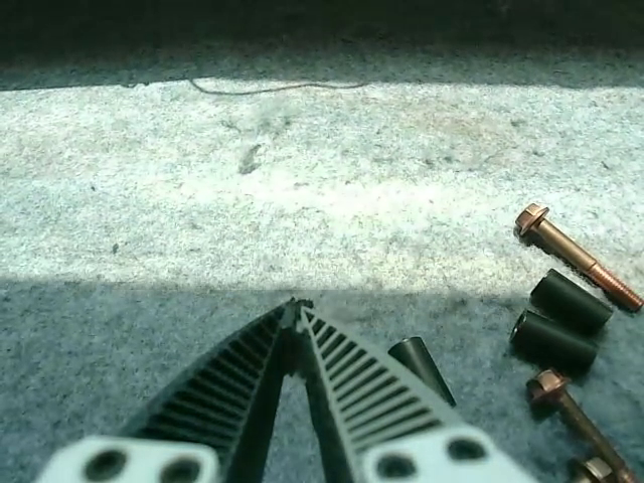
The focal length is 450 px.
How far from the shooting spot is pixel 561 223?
10.47 inches

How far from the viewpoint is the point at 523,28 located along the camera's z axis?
0.382 metres

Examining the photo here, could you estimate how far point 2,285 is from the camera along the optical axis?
0.251m

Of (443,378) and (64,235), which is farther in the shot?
(64,235)

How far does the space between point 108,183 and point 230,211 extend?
8.5cm

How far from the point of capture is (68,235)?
26.9cm

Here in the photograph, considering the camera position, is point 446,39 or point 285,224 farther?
point 446,39

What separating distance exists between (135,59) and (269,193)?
7.39 inches

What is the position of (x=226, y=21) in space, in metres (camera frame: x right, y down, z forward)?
(-0.083, -0.191, 0.400)

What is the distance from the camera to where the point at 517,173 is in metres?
0.289

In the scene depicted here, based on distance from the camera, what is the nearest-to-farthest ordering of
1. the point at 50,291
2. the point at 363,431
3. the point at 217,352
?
1. the point at 363,431
2. the point at 217,352
3. the point at 50,291

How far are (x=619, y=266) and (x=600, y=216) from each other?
3.4 centimetres

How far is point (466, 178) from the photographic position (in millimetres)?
288

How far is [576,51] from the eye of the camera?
36.2 cm

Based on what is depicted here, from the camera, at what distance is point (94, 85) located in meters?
0.353

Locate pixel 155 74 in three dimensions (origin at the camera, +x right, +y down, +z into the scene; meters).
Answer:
(-0.131, -0.129, 0.358)

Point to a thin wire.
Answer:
(265, 90)

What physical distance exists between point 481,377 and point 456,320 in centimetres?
3.0
